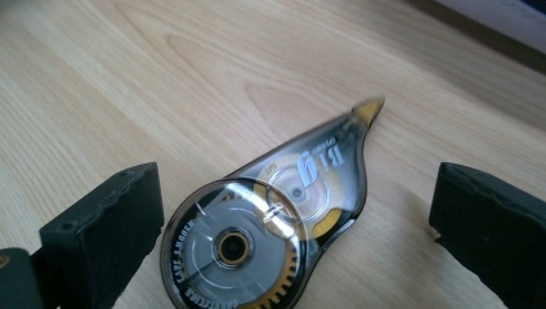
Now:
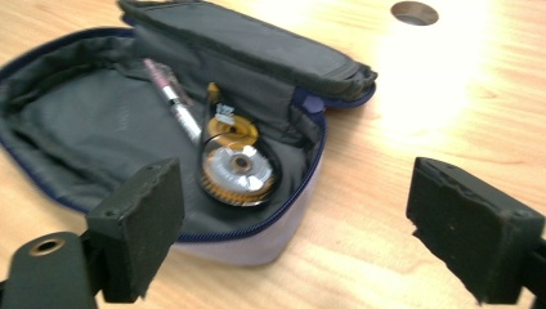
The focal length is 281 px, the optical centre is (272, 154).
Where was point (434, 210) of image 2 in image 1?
on the gripper
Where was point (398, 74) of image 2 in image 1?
out of view
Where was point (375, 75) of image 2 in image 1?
out of view
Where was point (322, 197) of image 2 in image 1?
out of view
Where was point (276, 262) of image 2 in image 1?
out of view
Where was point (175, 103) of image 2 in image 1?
out of view
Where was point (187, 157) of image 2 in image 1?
out of view
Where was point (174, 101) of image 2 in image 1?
out of view
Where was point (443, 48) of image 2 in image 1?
out of view
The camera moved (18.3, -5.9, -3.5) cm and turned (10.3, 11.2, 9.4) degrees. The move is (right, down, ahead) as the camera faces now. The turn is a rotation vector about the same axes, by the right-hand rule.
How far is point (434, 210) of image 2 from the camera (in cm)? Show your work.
Same point in image 1: it moves with the camera, so can't triangulate
Depth ≈ 8.0 cm
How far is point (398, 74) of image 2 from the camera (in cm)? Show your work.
Same point in image 1: out of view, so can't triangulate
Depth ≈ 24.5 cm
